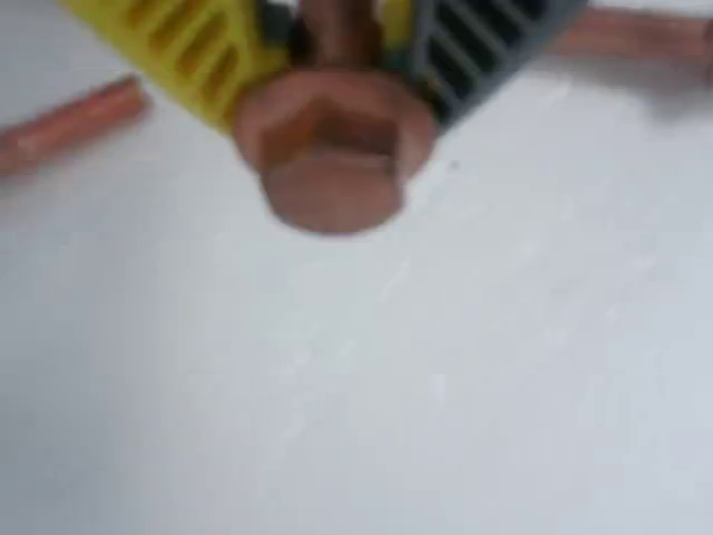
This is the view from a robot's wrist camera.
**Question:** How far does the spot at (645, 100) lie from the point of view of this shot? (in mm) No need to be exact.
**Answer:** The camera is 220 mm from the spot at (645, 100).

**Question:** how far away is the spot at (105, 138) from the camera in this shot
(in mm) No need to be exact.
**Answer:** About 223 mm.

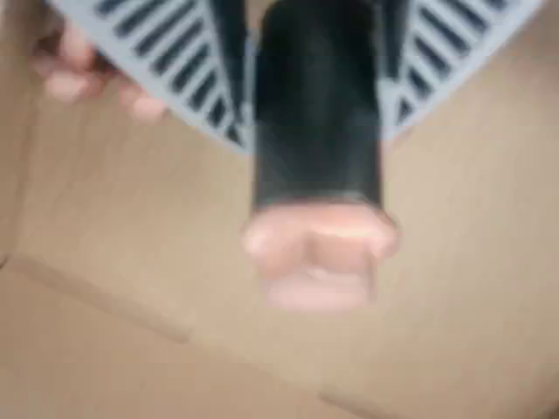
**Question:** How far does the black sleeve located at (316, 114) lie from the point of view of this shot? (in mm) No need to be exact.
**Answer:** The camera is 101 mm from the black sleeve located at (316, 114).

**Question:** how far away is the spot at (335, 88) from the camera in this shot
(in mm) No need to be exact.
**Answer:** About 104 mm.

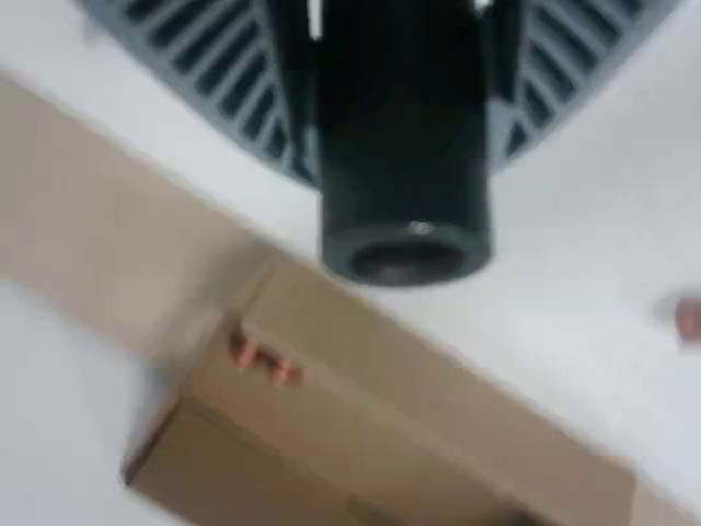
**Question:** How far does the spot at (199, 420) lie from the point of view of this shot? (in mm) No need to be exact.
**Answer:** The camera is 306 mm from the spot at (199, 420).

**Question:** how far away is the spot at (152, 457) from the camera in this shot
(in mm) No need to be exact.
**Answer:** About 283 mm.

